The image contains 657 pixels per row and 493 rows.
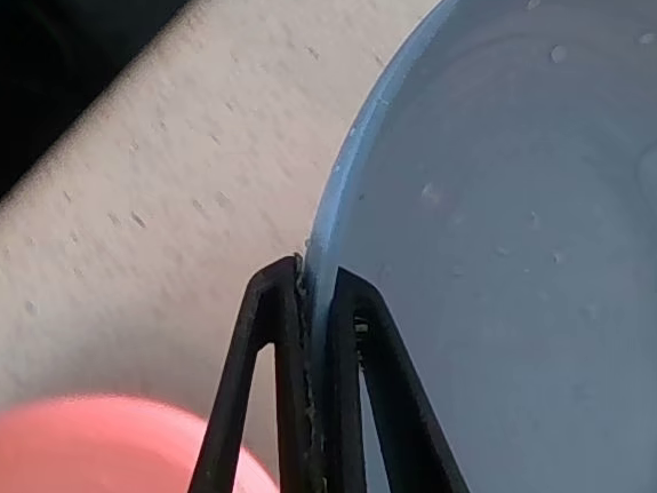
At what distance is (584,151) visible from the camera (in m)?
0.21

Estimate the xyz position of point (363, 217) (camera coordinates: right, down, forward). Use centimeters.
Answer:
(0.7, -0.6, 16.4)

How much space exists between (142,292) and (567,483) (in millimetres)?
188

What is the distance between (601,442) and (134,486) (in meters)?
0.19

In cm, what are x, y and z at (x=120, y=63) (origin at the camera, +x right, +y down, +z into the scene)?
(-8.8, -7.7, 31.6)

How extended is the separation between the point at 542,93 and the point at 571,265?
0.149ft

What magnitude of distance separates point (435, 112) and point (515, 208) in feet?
0.12

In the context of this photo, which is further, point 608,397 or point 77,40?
point 77,40

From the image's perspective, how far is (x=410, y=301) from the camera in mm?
174

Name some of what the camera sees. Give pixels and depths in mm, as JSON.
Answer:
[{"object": "blue plate", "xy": [597, 332], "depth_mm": 210}]

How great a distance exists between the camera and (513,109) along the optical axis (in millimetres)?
191

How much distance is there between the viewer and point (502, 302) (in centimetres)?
19.1

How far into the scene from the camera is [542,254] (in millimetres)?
199

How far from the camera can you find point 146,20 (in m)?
0.32

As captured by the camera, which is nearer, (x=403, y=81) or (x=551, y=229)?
(x=403, y=81)

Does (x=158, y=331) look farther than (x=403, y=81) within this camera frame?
Yes

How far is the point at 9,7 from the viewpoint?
29.5 centimetres

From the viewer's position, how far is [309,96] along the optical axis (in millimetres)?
362
